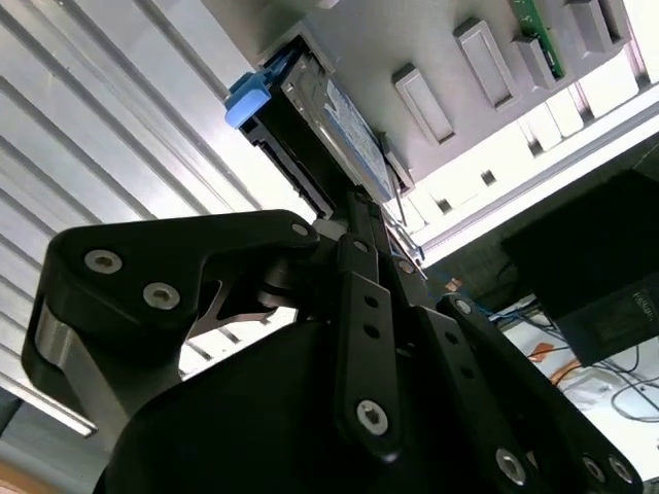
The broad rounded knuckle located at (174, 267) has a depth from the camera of 0.082 m.
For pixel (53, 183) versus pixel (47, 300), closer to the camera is pixel (47, 300).
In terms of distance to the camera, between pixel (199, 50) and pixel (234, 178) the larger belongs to pixel (234, 178).
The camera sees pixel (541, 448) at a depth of 0.086 m.
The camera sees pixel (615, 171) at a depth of 1.139 m.
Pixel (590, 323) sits 0.977 m from the camera.
